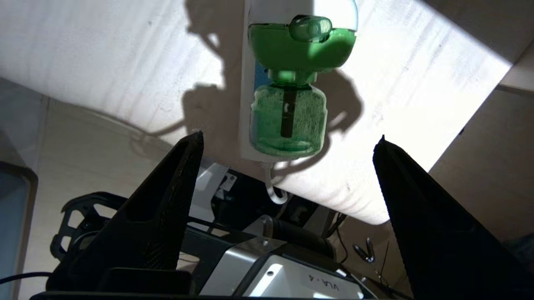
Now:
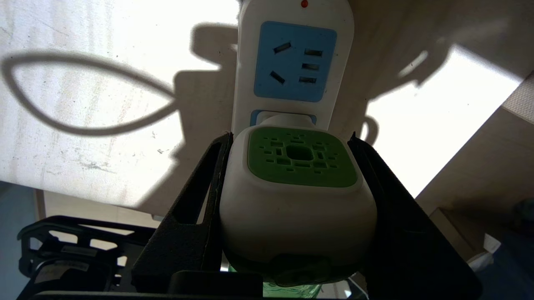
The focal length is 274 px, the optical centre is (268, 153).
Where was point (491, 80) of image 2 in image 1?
[475, 68]
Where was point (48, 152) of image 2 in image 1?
[169, 96]
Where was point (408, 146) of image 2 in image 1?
[423, 114]
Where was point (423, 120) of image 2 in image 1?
[433, 94]
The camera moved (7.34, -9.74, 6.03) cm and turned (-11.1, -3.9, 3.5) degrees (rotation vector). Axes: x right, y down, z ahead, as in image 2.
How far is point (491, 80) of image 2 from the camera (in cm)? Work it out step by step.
Same point in image 1: (475, 68)
Lens distortion: small
With the camera's turn undone = (475, 68) rotated by (11.1, 3.9, -3.5) degrees = (519, -18)
Parallax in y = -18 - 80 = -98 px
Pixels from centre = -18 - 153 = -171 px
Depth = (focal length × move down - pixels from centre × move ahead) / parallax = (274 × (-9.74) - (-171) × 6.03) / (-98) = (-2668.76 - (-1031.13)) / (-98) = -1637.63 / (-98) = 16.7 cm
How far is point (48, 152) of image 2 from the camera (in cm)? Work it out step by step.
Same point in image 1: (169, 96)
Lens distortion: small
With the camera's turn undone = (169, 96) rotated by (11.1, 3.9, -3.5) degrees = (179, 46)
Parallax in x = 179 - 48 = 131 px
Pixels from centre = 179 - 268 = -89 px
Depth = (focal length × move right - pixels from centre × move ahead) / parallax = (274 × 7.34 - (-89) × 6.03) / 131 = (2011.16 - (-536.67)) / 131 = 2547.83 / 131 = 19.4 cm
